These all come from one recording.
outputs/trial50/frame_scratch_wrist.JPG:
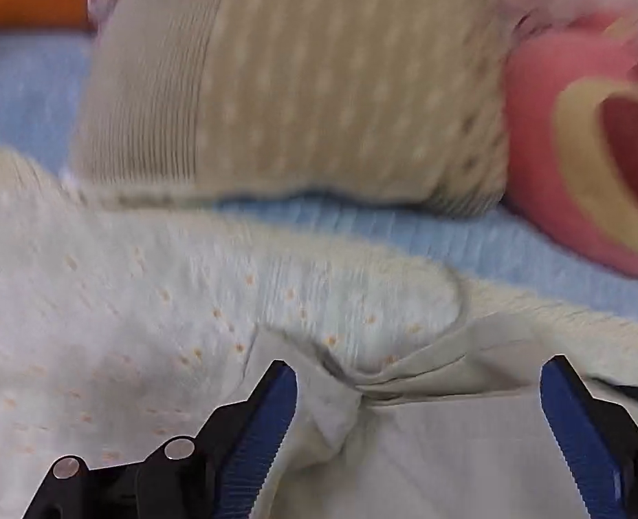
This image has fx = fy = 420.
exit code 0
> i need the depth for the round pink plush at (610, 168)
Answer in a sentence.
The z-distance from the camera to the round pink plush at (610, 168) is 333mm.
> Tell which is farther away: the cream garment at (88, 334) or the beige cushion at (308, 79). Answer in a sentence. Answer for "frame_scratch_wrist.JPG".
Between the cream garment at (88, 334) and the beige cushion at (308, 79), the greater distance from the camera belongs to the beige cushion.
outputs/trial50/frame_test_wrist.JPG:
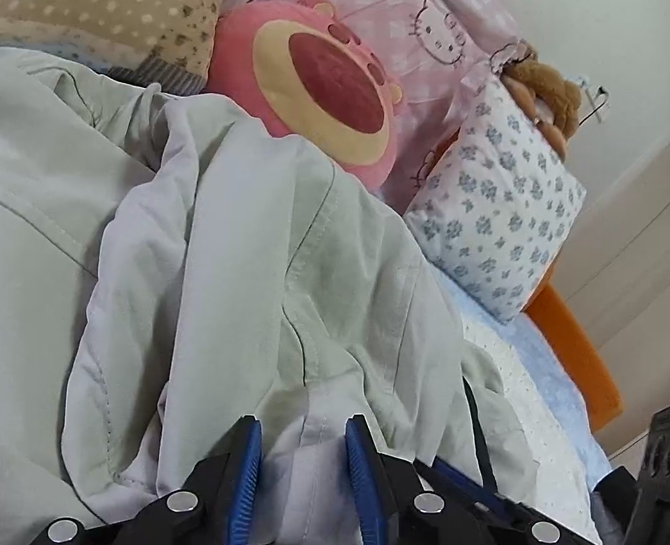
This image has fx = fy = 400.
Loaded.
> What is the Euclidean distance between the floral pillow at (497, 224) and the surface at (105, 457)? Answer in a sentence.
Measured in 3D, the distance from the floral pillow at (497, 224) to the surface at (105, 457) is 740mm.
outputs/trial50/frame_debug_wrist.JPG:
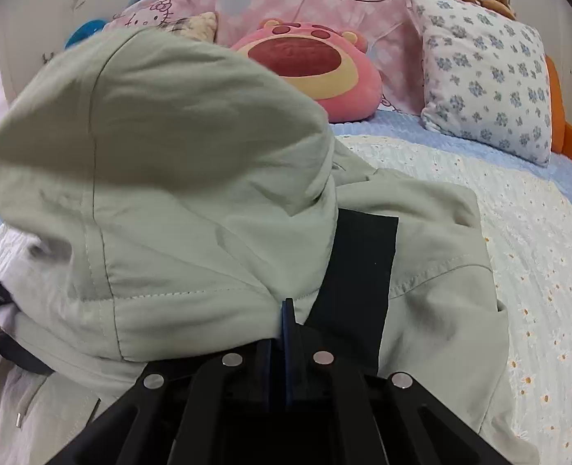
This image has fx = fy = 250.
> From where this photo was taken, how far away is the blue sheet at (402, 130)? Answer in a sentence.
Along the camera's viewing axis, the blue sheet at (402, 130) is 429mm out.
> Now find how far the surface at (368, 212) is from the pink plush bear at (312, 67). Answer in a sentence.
distance from the pink plush bear at (312, 67) to the surface at (368, 212) is roughly 345mm
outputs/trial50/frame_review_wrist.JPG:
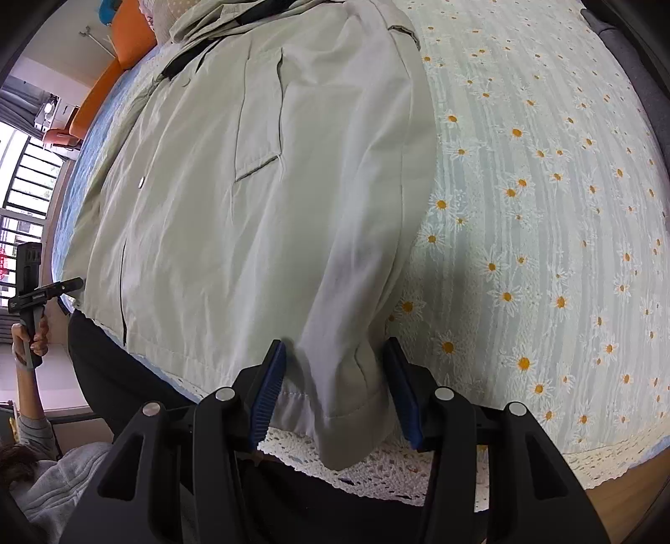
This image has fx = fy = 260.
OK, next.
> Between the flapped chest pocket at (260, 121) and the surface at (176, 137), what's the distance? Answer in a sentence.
The flapped chest pocket at (260, 121) and the surface at (176, 137) are 93mm apart.
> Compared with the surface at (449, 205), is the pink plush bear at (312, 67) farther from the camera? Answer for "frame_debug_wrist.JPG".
Yep
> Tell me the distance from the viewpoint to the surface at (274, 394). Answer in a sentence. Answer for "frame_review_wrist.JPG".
The surface at (274, 394) lies at roughly 96mm from the camera.
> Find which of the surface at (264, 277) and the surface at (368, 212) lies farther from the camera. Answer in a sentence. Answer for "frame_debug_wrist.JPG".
Between the surface at (264, 277) and the surface at (368, 212), the one lying at greater depth is the surface at (368, 212).
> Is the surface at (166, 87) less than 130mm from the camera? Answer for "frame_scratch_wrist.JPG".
Nope
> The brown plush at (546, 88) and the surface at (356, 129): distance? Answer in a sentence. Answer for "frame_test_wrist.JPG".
Measured in 3D, the distance from the brown plush at (546, 88) to the surface at (356, 129) is 789mm.
